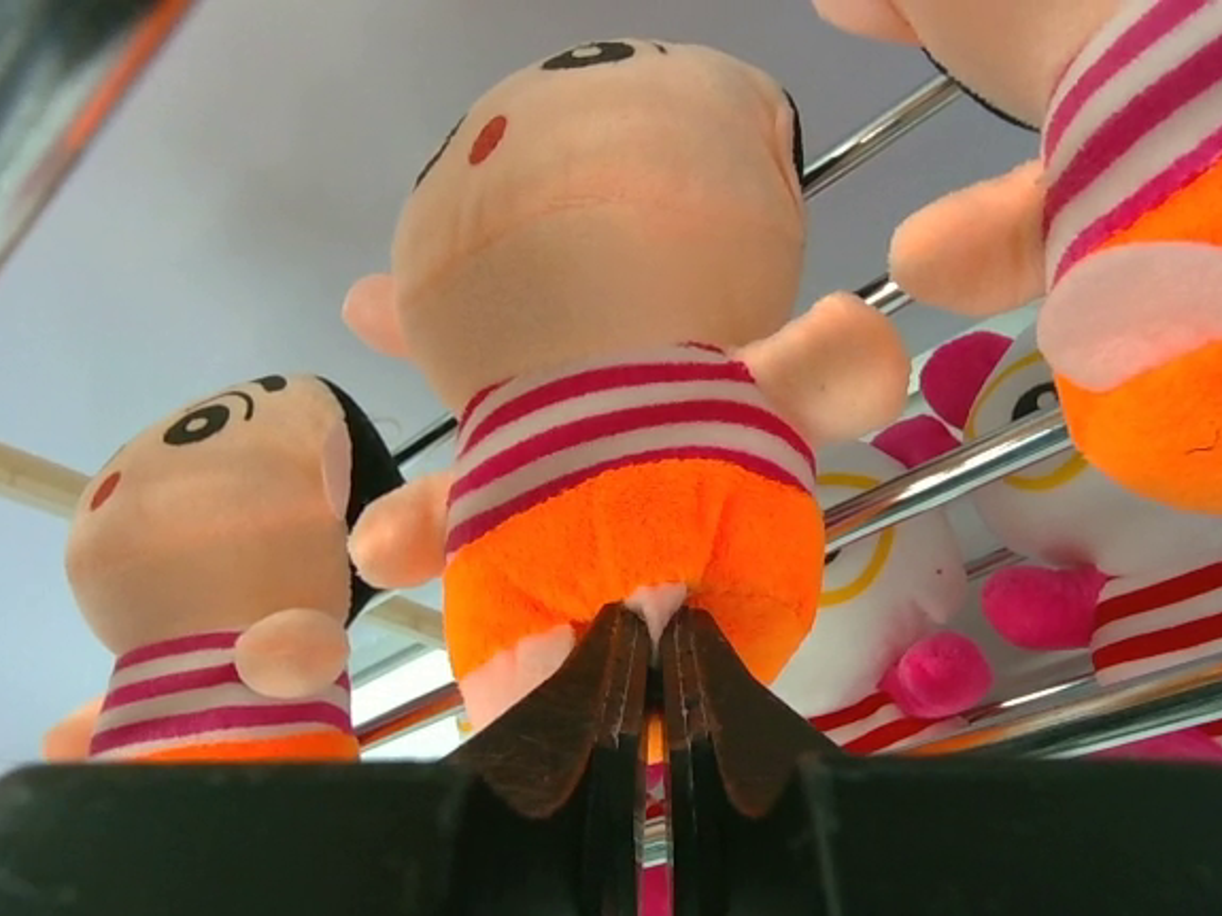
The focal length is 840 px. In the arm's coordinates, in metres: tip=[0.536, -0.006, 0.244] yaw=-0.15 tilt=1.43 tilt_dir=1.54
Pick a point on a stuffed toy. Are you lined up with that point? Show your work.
Stuffed toy: pixel (1169, 222)
Spot straight below the gripper: (642, 612)
Gap right in the image ≈ 0.094 m
Gap up in the image ≈ 0.020 m
Image right, in the arm's axes = (cos(yaw), sin(yaw)) = (cos(-0.15), sin(-0.15)) = (0.989, -0.149)
Image up, in the arm's axes = (-sin(yaw), cos(yaw)) = (0.149, 0.989)
Move = gap right × image right + gap up × image up = 0.094 × (0.989, -0.149) + 0.020 × (0.149, 0.989) = (0.096, 0.006) m
New position = tip + move = (0.536, -0.006) + (0.096, 0.006) = (0.632, 0.000) m
Distance to move = √(0.096² + 0.006²) = 0.096 m
Lined up (within 0.02 m)? 0.096 ≥ 0.02, so no
